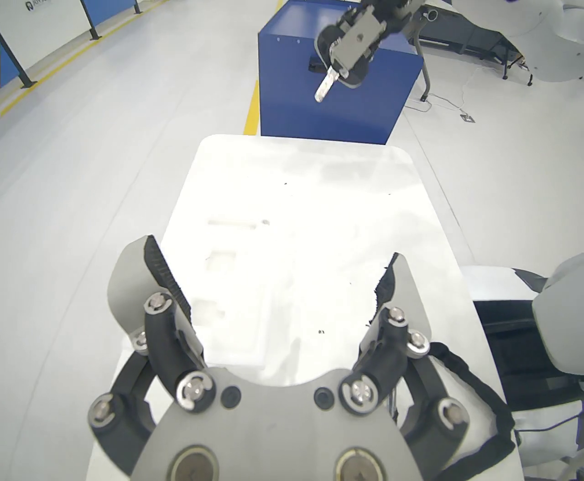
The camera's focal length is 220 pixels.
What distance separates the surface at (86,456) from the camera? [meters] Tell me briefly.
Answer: The z-distance from the camera to the surface at (86,456) is 0.664 meters.
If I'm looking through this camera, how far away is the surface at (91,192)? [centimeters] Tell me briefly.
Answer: From the viewpoint of this photo, the surface at (91,192) is 127.0 centimeters away.
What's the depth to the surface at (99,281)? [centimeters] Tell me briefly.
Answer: The depth of the surface at (99,281) is 100.3 centimeters.
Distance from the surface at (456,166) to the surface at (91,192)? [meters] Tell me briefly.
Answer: Between the surface at (91,192) and the surface at (456,166), the distance is 2.463 meters.
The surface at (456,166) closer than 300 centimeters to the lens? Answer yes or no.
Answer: Yes
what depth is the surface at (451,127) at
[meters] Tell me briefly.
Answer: The surface at (451,127) sits 1.819 meters from the camera.
